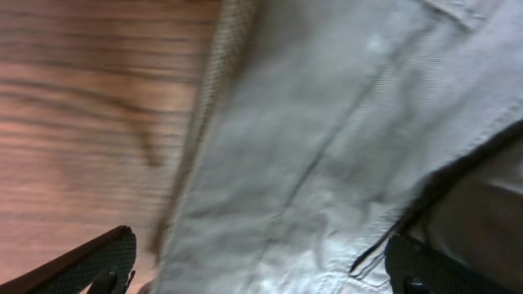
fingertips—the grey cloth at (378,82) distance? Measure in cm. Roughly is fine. Approximately 7 centimeters.
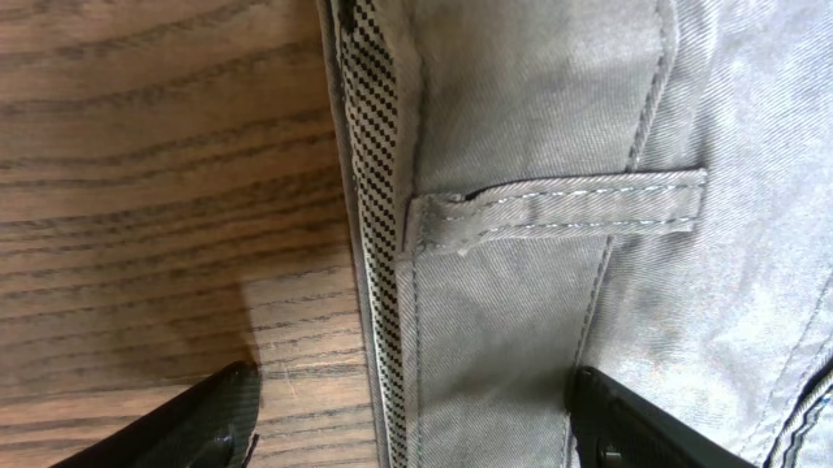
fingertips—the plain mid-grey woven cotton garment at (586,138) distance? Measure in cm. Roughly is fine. Approximately 6 centimeters.
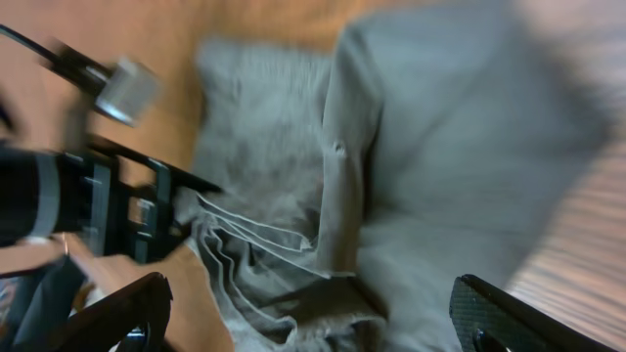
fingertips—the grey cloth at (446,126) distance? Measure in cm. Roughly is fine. Approximately 14 centimeters.
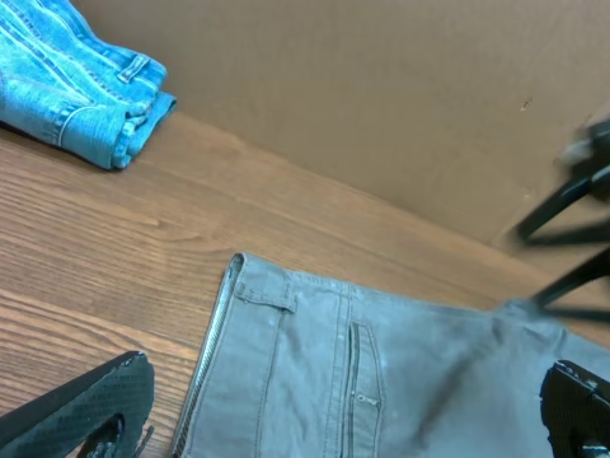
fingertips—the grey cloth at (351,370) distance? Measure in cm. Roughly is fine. Approximately 23 centimeters.
